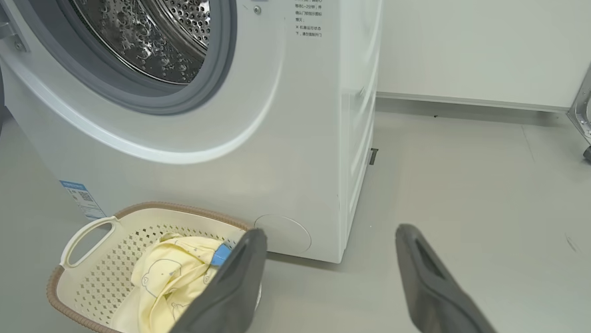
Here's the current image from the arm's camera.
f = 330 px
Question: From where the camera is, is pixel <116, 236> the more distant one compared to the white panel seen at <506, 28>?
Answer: nope

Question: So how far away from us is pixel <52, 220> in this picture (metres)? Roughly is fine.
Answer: 0.82 metres

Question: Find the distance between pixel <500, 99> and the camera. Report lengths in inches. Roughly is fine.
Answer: 37 inches

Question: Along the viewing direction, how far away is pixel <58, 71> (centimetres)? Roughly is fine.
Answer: 54 centimetres

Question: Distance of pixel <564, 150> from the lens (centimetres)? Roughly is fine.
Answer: 85 centimetres

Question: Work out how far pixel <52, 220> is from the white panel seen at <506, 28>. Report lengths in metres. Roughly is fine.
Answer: 1.22 metres

